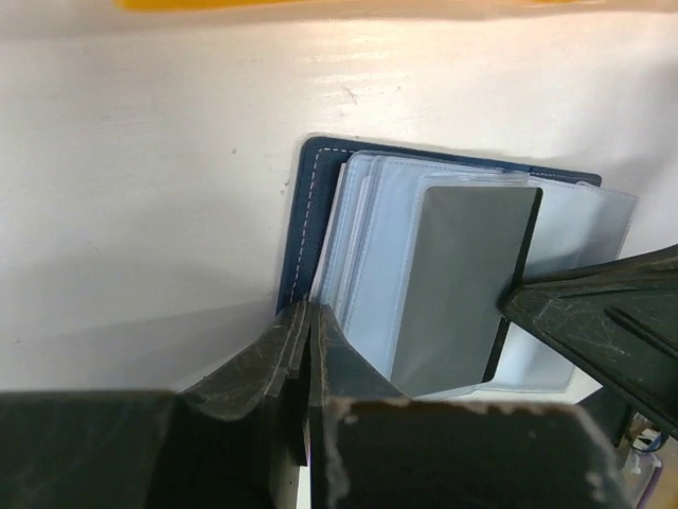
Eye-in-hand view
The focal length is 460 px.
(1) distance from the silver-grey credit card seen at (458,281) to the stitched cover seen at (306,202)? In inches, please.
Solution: 2.8 inches
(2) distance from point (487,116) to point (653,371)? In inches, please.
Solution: 4.3 inches
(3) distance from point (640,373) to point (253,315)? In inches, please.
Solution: 5.6 inches
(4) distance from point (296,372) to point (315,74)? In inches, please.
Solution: 3.1 inches
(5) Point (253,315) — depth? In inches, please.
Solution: 5.6 inches
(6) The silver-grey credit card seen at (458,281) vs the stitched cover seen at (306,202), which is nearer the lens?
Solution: The stitched cover
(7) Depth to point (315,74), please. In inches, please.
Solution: 4.9 inches
